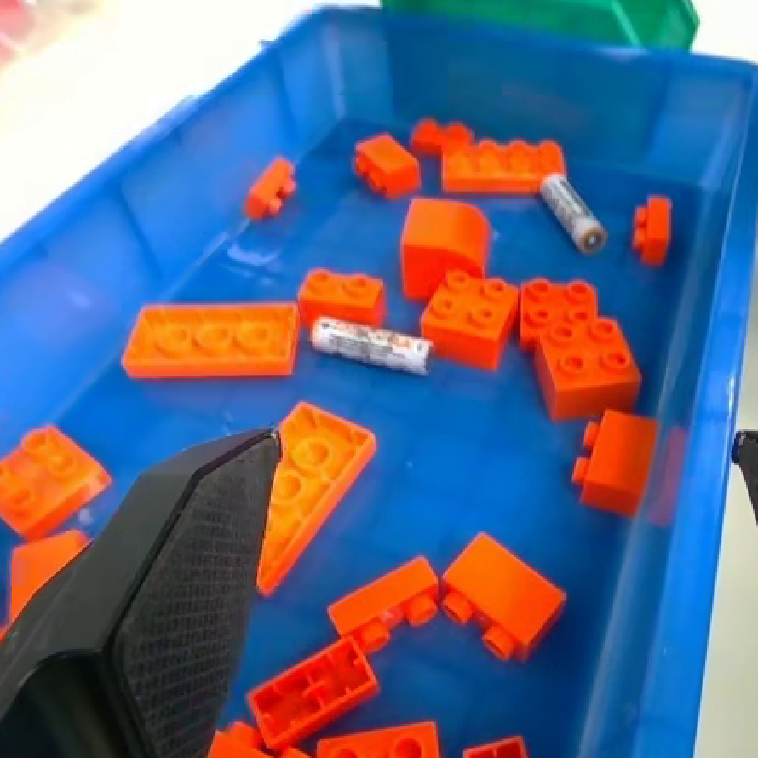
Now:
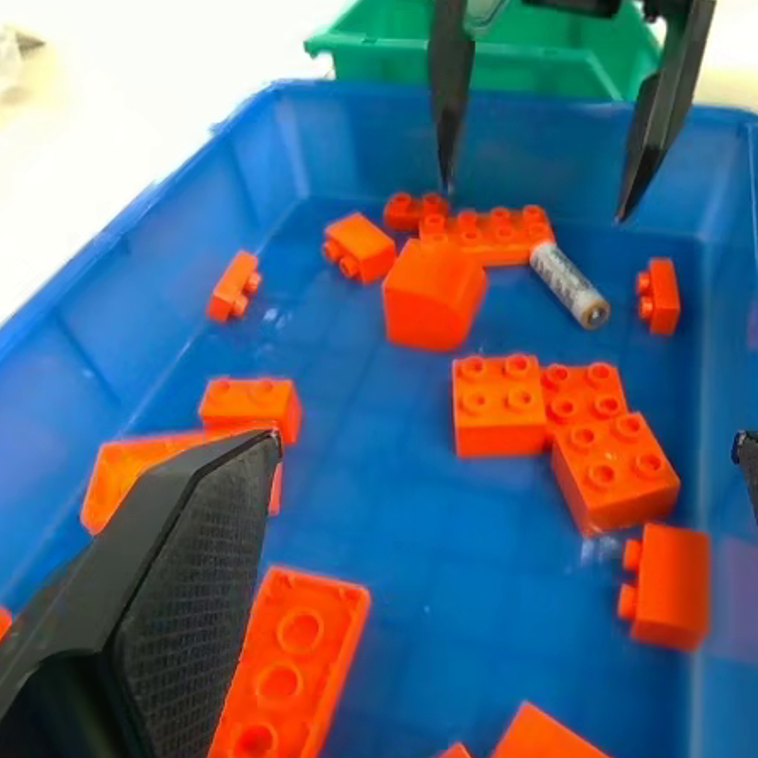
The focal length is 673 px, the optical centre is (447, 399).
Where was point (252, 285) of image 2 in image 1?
[287, 189]
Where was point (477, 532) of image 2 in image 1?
[461, 407]
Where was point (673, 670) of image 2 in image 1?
[612, 527]
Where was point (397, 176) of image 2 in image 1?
[427, 104]
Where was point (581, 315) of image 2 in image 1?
[579, 240]
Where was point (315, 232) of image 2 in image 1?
[348, 148]
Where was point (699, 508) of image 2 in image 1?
[657, 405]
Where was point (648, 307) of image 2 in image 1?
[641, 237]
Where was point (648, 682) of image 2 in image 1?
[588, 534]
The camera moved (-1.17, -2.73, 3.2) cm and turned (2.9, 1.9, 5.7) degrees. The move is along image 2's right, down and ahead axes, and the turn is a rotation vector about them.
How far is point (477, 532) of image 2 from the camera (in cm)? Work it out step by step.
Match in image 1: (461, 407)
Lens distortion: small
Corrected for the turn = (461, 407) rotated by (-2.9, -1.9, -5.7) degrees = (441, 441)
Shift in y = 441 - 532 = -91 px
Pixels from centre = 441 - 399 = 42 px
Depth = (focal length × move down - pixels from centre × move ahead) / shift = (673 × (-2.73) - 42 × 3.2) / (-91) = (-1837.29 - 134.4) / (-91) = -1971.69 / (-91) = 21.7 cm
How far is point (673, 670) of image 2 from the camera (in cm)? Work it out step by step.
Match in image 1: (612, 527)
Lens distortion: small
Corrected for the turn = (612, 527) rotated by (-2.9, -1.9, -5.7) degrees = (604, 545)
Shift in y = 545 - 670 = -125 px
Pixels from centre = 545 - 399 = 146 px
Depth = (focal length × move down - pixels from centre × move ahead) / shift = (673 × (-2.73) - 146 × 3.2) / (-125) = (-1837.29 - 467.2) / (-125) = -2304.49 / (-125) = 18.4 cm
